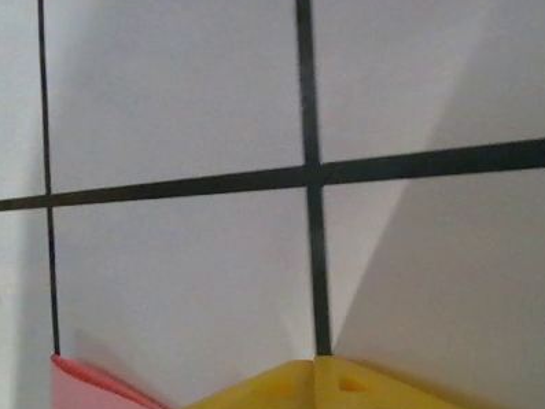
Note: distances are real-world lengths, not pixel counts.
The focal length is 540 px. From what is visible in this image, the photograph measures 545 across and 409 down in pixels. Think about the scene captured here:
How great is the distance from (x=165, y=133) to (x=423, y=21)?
2.58 inches

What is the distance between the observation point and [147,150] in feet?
0.42

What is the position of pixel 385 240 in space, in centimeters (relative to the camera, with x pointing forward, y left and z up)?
(8.7, -1.8, -0.6)

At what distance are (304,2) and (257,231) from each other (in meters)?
0.04

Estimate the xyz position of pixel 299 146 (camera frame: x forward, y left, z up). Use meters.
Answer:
(0.098, -0.005, 0.011)

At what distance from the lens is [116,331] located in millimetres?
141

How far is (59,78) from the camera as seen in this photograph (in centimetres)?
15.7

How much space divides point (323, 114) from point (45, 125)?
0.10 m

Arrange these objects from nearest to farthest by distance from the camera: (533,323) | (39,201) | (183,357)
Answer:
(533,323) < (183,357) < (39,201)

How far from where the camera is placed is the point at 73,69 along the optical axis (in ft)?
0.50

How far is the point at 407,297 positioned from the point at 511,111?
1.27 inches

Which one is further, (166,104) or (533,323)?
(166,104)

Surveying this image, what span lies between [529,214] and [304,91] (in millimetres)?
44

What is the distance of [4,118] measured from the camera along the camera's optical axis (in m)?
0.18

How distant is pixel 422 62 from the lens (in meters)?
0.08

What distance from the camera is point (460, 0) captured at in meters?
0.08

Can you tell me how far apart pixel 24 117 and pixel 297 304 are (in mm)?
119

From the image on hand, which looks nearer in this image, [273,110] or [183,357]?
[273,110]

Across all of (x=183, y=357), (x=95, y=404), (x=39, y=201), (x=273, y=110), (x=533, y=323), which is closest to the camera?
(x=533, y=323)

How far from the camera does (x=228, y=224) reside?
0.11 m

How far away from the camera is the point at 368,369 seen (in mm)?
89

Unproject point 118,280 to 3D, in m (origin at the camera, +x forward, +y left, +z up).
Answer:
(0.140, 0.039, -0.019)

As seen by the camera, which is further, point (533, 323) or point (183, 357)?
point (183, 357)
